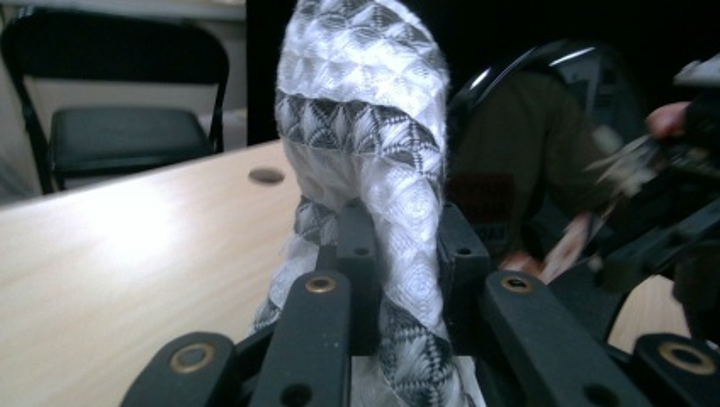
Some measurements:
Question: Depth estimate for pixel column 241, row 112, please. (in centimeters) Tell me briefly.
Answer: Pixel column 241, row 112 sits about 187.3 centimeters away.

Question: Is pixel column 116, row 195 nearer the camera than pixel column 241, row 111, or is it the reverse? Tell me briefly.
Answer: Pixel column 116, row 195 sits closer.

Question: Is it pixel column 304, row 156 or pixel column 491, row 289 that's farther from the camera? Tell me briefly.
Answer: Pixel column 304, row 156, I'd say.

